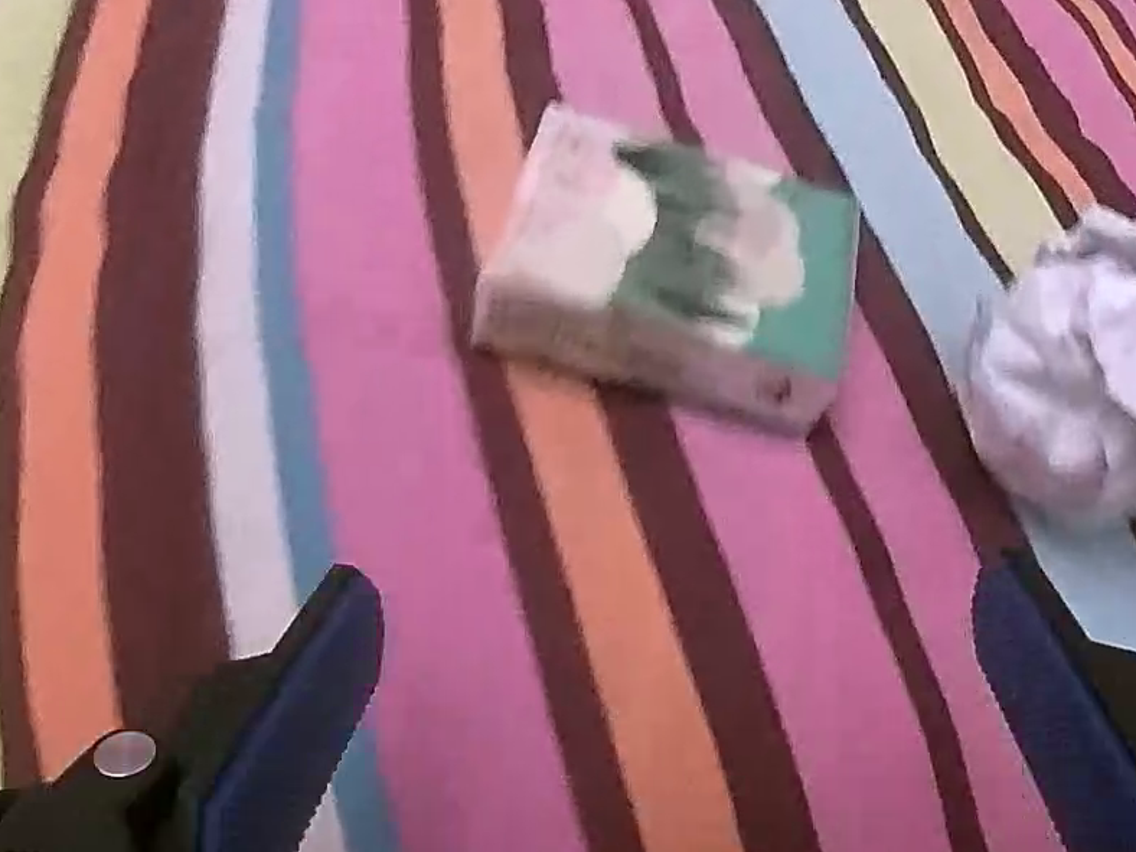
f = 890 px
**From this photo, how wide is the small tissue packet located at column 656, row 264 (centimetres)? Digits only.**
6.8

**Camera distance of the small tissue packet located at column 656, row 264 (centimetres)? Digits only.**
16.4

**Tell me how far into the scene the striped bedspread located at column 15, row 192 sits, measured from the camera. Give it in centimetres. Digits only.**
16.1

